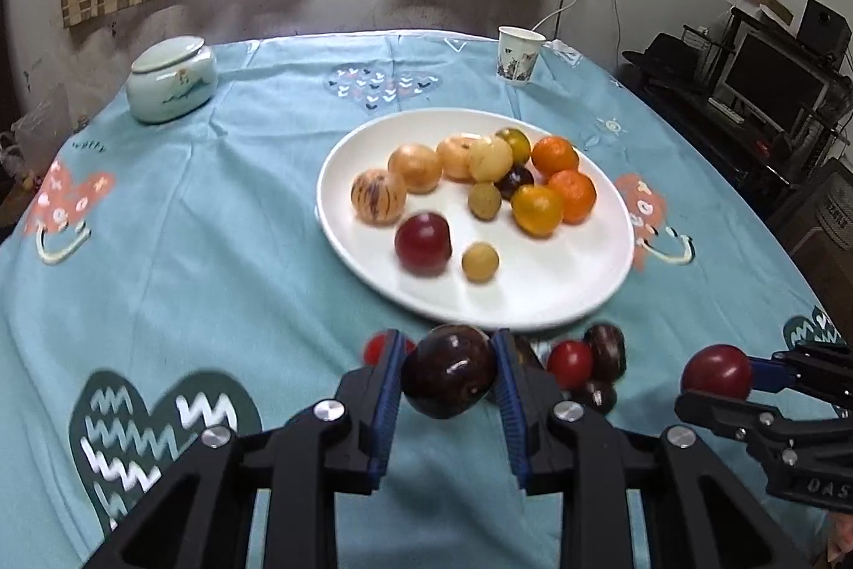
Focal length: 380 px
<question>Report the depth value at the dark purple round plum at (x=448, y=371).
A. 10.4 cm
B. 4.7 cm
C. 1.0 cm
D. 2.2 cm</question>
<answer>A.</answer>
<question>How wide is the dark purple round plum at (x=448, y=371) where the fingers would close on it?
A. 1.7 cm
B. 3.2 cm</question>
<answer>B.</answer>
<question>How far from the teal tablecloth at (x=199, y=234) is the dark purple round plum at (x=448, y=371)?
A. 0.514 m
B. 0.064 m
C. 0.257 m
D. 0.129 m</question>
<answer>C.</answer>
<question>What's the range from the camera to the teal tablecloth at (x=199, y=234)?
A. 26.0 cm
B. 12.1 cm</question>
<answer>A.</answer>
